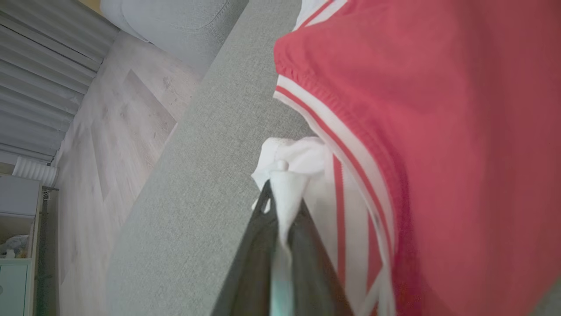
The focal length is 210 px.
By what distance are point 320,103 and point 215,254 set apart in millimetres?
131

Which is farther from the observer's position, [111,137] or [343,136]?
[111,137]

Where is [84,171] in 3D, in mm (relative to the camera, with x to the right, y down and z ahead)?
(-1599, 34, 1694)

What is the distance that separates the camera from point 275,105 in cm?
16.3

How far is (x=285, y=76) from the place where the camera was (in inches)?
4.85

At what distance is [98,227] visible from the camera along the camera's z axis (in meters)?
1.232

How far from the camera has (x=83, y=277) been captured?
1.190m

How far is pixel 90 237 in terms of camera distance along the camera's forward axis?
1272 millimetres

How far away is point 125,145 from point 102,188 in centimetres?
33.1

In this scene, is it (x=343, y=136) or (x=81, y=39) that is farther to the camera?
(x=81, y=39)

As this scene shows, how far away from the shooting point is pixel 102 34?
2415 mm

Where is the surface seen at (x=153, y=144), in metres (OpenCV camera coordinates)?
(-0.669, -0.119, 1.119)

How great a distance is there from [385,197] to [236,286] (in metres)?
0.065

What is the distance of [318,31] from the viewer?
0.112 meters

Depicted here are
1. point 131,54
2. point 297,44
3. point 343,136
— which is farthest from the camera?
point 131,54

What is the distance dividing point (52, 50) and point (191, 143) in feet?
11.128

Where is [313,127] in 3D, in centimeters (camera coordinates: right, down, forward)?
(1.7, -2.0, 10.7)

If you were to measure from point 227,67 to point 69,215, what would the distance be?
219.0cm

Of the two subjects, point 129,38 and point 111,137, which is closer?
point 111,137

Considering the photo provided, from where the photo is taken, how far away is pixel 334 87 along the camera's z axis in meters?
0.107

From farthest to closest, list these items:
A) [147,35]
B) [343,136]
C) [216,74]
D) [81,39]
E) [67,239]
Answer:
[81,39], [67,239], [147,35], [216,74], [343,136]

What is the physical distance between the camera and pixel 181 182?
218 mm

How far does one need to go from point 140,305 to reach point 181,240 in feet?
0.303
